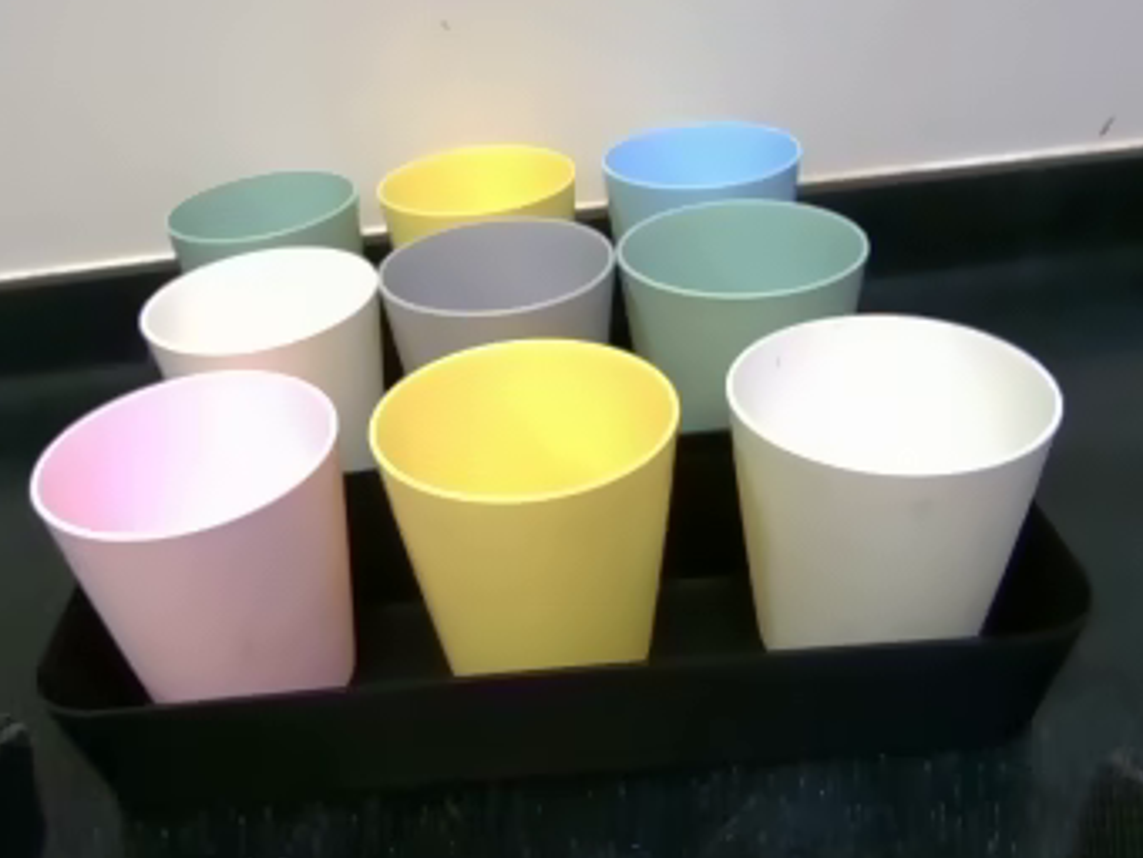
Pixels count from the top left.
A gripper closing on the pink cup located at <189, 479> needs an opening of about 0.068 m.
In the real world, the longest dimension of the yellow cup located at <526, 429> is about 0.088 m.
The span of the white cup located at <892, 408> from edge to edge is 0.065 m.
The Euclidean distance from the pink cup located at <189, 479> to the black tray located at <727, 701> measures 0.154 m.
